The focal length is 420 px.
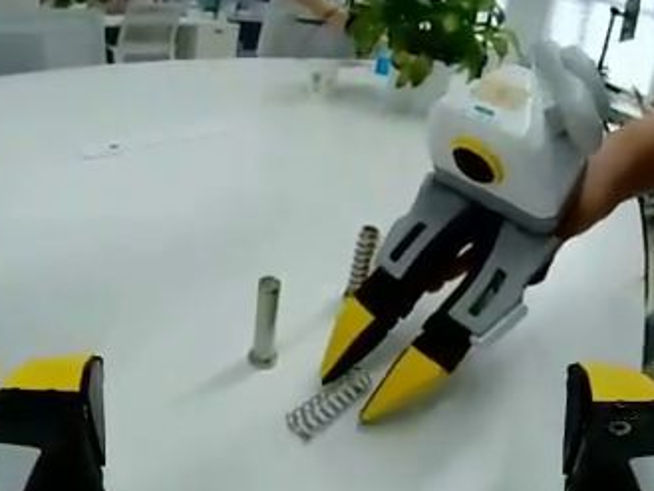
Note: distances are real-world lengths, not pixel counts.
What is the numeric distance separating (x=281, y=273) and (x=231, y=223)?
8.3 cm

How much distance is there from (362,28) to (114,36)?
257.9cm

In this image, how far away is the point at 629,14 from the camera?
7.081 ft

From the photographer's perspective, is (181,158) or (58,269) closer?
(58,269)

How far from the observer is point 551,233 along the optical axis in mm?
188

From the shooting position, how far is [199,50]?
9.295 ft

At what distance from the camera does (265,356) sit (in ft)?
0.769

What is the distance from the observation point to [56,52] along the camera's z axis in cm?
95.4

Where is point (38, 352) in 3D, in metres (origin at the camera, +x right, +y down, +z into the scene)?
(-0.169, 0.072, 0.201)

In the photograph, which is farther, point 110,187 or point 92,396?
point 110,187

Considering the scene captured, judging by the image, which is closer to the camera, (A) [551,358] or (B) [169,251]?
(A) [551,358]

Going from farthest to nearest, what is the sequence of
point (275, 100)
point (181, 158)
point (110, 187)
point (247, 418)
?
point (275, 100) > point (181, 158) > point (110, 187) > point (247, 418)

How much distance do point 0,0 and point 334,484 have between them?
2.299 meters

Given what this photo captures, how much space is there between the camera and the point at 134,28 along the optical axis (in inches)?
96.56

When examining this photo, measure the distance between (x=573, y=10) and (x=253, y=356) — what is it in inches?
205.43

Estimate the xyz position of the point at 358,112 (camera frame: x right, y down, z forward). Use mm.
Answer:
(63, -266, 808)

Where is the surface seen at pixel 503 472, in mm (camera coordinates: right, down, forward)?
(90, 124, 185)

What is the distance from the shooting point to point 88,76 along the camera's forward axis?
0.806 m

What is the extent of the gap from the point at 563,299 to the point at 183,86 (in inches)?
31.46

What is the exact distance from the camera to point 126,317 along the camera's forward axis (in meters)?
0.246

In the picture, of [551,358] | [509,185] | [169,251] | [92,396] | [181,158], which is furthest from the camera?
[181,158]

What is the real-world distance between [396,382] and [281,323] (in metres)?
0.097

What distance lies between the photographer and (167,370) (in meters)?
0.220
